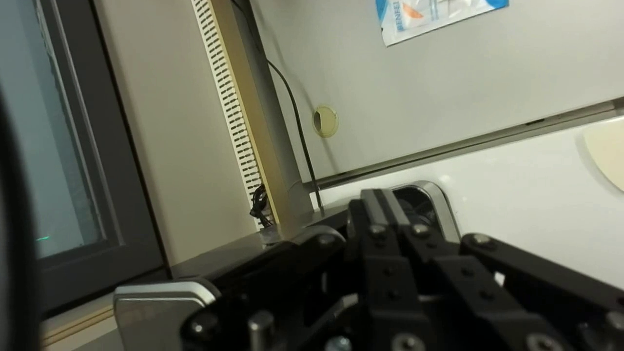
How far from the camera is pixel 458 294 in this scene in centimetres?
9.1

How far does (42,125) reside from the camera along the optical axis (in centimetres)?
56.8

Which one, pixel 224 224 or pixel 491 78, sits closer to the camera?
pixel 491 78

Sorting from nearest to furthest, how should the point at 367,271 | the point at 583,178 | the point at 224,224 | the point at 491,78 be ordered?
the point at 367,271
the point at 583,178
the point at 491,78
the point at 224,224

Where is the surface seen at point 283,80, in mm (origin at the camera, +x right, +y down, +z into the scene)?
(-67, -217, 806)

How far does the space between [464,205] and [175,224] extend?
491mm

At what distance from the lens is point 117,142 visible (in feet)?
2.062

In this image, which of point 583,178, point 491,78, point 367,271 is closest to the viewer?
point 367,271

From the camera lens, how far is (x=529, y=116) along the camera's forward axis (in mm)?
511

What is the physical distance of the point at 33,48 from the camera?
58.4 cm

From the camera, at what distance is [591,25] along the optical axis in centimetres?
45.1

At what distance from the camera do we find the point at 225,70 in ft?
2.364

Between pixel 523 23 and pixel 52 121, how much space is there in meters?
0.729

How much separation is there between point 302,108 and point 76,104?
419 mm

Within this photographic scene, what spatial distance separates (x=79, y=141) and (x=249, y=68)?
0.343m

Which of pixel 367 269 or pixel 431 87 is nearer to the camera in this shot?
pixel 367 269

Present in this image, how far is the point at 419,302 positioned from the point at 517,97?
527 mm

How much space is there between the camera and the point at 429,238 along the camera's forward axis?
125mm

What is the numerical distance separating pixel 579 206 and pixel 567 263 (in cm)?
6.9

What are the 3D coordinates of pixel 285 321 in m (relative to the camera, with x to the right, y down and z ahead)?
(-0.008, 0.040, 0.099)

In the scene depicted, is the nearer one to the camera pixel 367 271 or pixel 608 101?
pixel 367 271

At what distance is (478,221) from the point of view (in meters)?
0.462

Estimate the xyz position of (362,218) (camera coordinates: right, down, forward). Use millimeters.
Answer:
(20, 17, 148)
